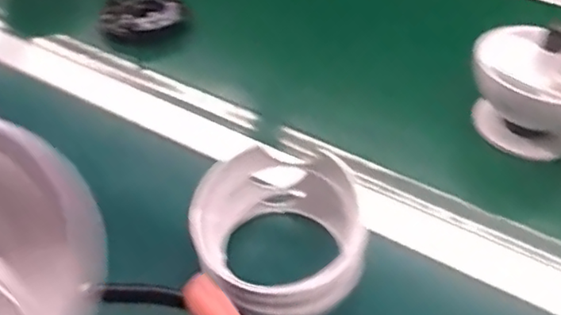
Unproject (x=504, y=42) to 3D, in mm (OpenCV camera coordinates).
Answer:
(202, -104, 559)

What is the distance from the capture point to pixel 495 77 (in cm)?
52.6

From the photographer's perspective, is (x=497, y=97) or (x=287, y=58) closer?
(x=497, y=97)

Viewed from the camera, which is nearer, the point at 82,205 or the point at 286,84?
the point at 82,205

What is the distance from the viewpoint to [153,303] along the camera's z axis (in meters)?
0.453

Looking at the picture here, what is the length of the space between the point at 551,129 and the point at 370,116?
0.462 meters

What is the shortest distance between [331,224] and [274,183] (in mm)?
66

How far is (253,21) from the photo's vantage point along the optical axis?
3.088 ft

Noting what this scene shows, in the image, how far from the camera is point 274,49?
95.0 centimetres

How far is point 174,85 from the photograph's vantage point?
2.313 feet

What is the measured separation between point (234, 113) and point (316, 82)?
27.0 centimetres

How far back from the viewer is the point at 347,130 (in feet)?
3.270

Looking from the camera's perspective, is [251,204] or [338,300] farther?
[251,204]

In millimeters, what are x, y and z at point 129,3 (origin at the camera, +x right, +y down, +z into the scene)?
(-177, -181, 715)

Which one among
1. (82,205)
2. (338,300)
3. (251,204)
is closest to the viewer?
(82,205)

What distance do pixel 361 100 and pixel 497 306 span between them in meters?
0.568

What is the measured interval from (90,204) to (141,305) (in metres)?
0.222

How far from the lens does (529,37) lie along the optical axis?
55.3 cm

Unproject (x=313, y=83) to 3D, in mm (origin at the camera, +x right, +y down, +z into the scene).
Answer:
(52, -116, 969)

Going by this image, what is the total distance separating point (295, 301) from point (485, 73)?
262mm

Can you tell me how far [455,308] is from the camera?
1.465 feet

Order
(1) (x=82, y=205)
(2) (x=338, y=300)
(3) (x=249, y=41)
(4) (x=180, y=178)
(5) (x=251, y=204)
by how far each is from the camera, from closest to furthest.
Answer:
(1) (x=82, y=205)
(2) (x=338, y=300)
(5) (x=251, y=204)
(4) (x=180, y=178)
(3) (x=249, y=41)

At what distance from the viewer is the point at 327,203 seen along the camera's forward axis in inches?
19.99
